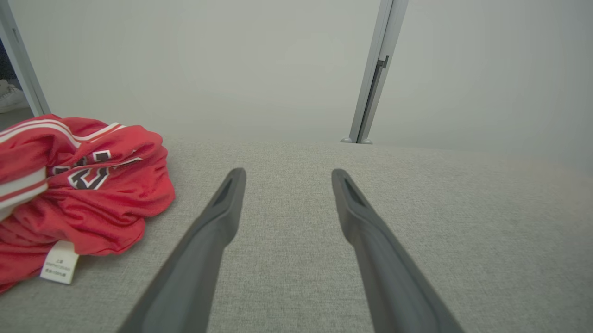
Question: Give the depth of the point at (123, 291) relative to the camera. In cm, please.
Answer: 17.9 cm

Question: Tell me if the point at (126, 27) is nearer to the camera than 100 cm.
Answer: yes

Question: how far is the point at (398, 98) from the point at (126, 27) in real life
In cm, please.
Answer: 77.8 cm

